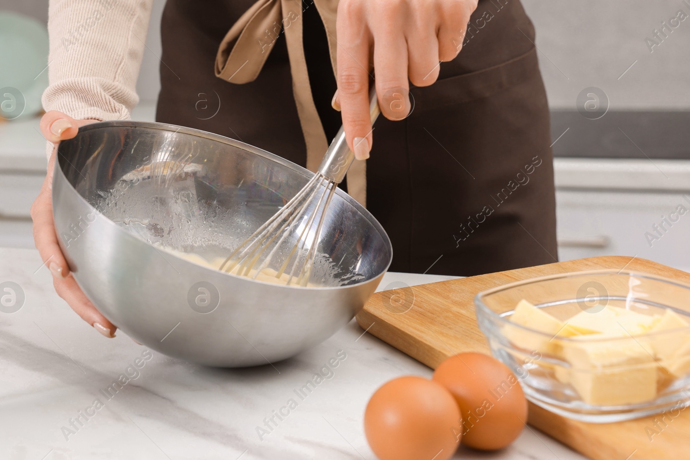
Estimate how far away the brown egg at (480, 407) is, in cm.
85.0
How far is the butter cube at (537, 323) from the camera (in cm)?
87.4
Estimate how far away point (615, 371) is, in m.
0.851
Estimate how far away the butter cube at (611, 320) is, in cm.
88.8
